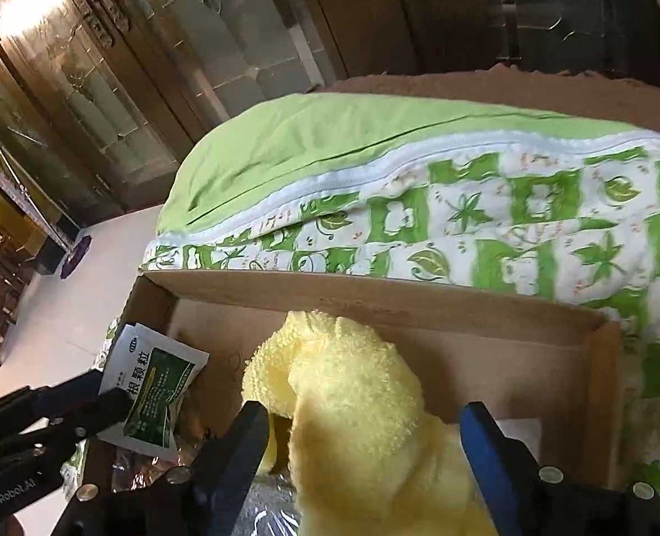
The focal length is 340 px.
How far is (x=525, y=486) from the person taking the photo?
59 millimetres

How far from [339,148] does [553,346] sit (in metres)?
0.19

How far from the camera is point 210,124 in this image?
1091 millimetres

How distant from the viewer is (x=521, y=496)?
5.6cm

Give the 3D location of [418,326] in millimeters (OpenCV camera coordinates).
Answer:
(45, 30, 168)

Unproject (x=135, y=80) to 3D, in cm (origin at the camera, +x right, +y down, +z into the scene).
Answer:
(-70.9, -69.6, 95.4)

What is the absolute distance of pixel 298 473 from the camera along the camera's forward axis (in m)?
0.11

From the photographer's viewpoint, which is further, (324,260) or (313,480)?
(324,260)

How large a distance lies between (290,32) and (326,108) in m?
0.73

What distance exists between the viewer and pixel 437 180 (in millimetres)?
193

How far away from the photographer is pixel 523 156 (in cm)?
16.1

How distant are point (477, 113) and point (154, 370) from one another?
267mm

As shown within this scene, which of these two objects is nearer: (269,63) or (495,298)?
(495,298)

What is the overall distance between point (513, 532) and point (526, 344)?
0.11 meters

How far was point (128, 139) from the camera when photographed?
1.23 metres

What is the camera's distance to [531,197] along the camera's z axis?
16.6cm

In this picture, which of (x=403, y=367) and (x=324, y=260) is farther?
(x=324, y=260)
